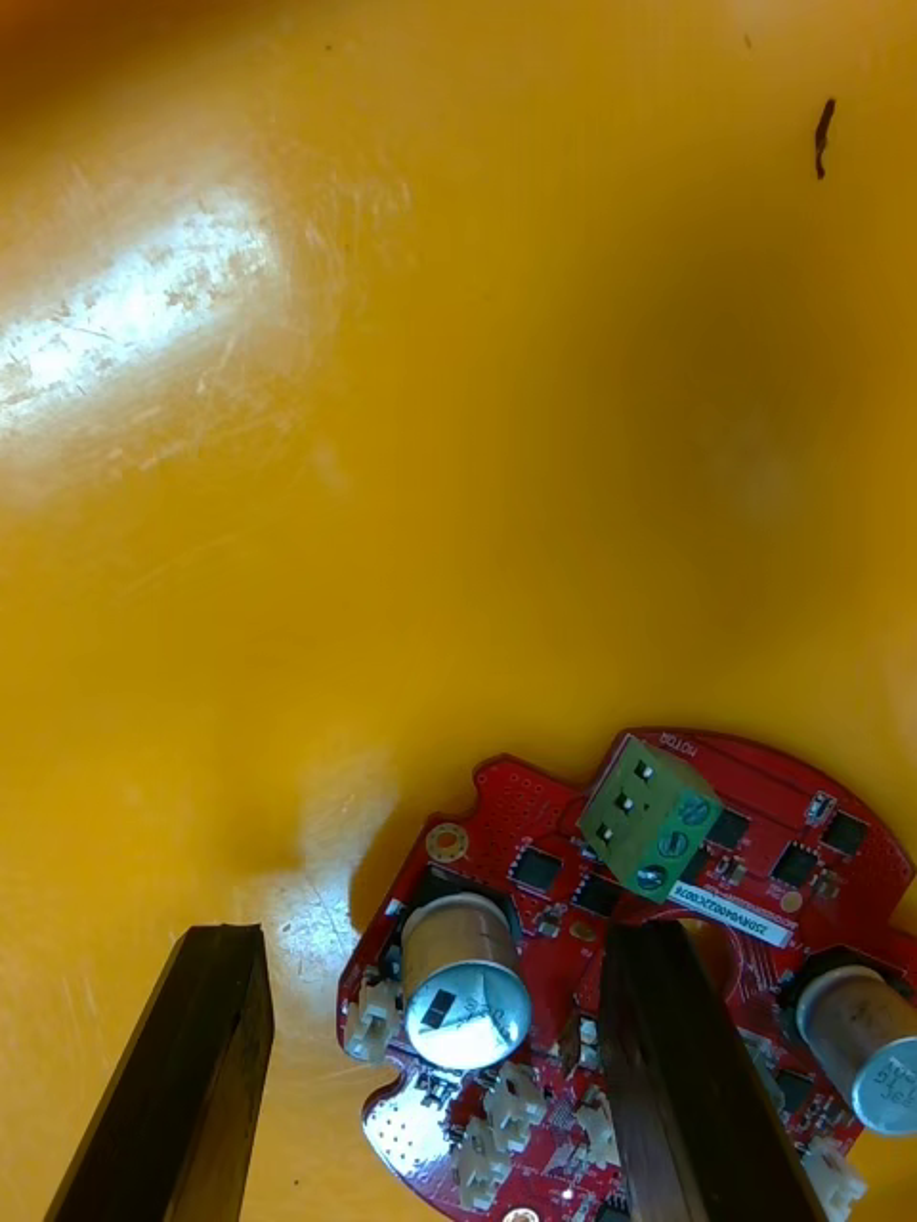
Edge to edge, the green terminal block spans 1.6 cm.
